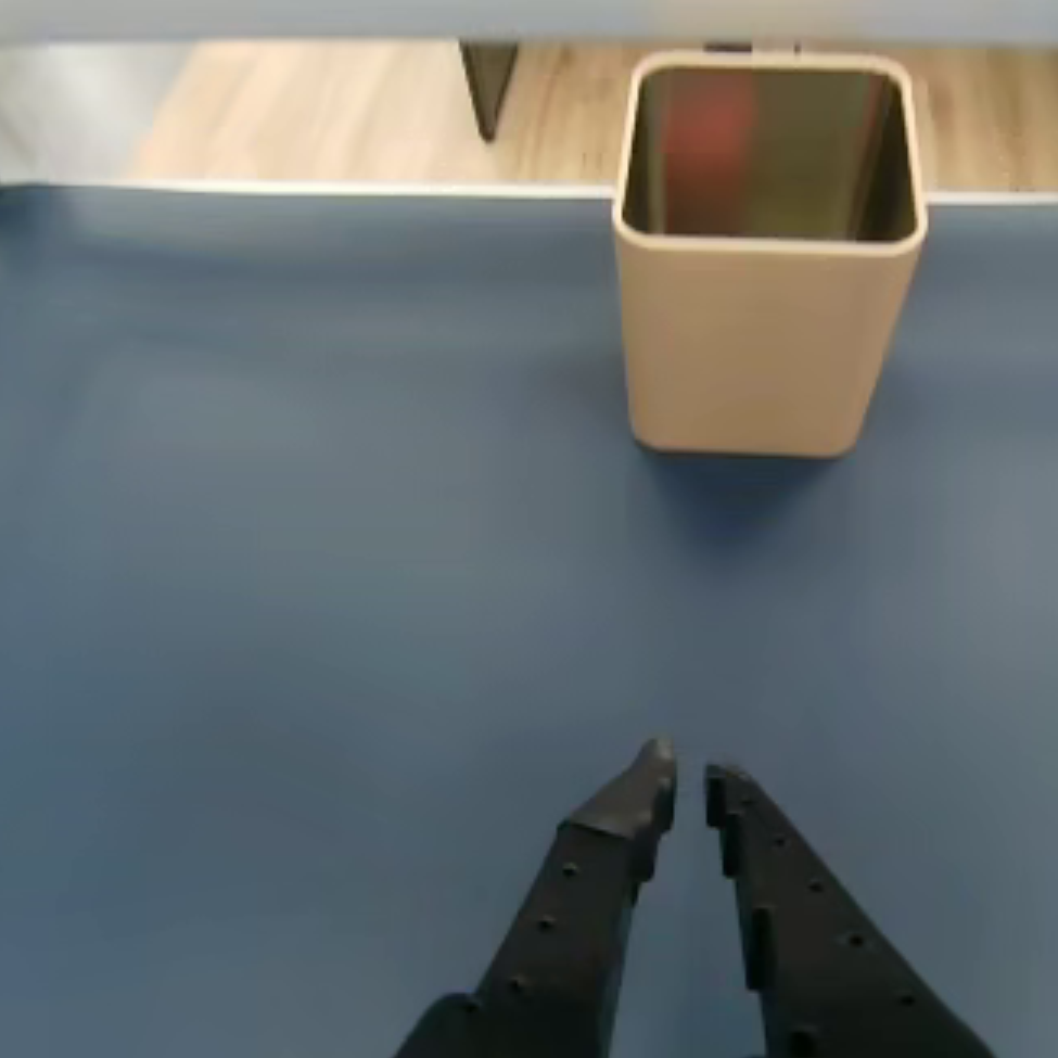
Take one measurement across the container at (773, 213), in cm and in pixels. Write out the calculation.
Real size ≈ 6.9 cm
Opposite edges: (619, 251), (915, 257)
Size in the image = sqrt((915 - 619)^2 + (257 - 251)^2) = 296 px
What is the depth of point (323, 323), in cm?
27.5
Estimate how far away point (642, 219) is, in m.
0.227
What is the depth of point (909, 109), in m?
0.205
